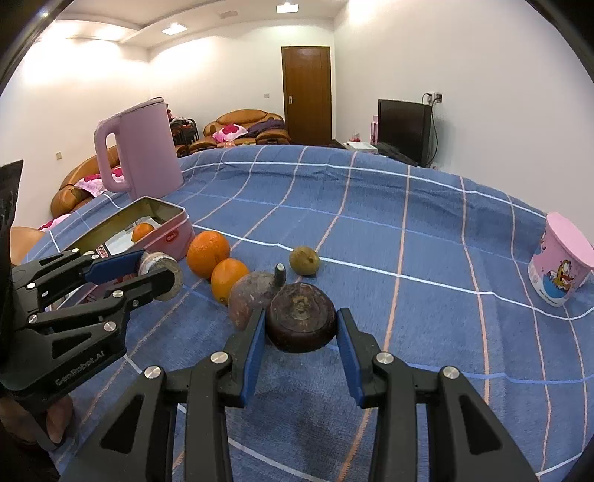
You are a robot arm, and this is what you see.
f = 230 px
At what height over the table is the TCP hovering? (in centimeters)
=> 3.9 centimetres.
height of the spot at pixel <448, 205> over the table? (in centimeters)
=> 2.8 centimetres.
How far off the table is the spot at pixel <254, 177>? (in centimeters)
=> 1.8 centimetres.
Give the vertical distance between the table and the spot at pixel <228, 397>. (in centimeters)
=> 7.5 centimetres.
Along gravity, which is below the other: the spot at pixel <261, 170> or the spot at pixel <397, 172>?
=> The spot at pixel <261, 170>.
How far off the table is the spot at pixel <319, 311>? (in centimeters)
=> 5.6 centimetres.
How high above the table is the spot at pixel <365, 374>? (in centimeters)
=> 7.1 centimetres.
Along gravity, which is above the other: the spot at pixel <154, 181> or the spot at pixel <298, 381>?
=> The spot at pixel <154, 181>.
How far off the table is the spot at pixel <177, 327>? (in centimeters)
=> 0.0 centimetres.
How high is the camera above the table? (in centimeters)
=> 14.9 centimetres.
